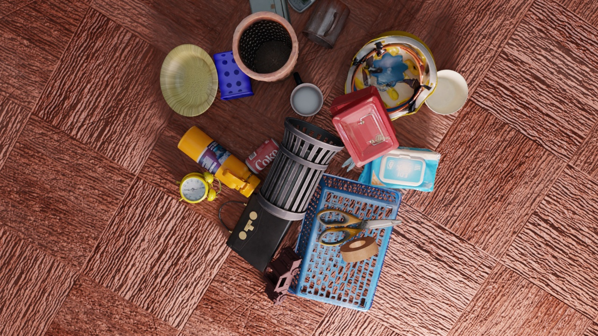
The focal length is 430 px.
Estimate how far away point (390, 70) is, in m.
1.027
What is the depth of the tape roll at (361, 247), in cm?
108.1
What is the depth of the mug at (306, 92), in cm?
112.5
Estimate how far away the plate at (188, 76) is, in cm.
113.4
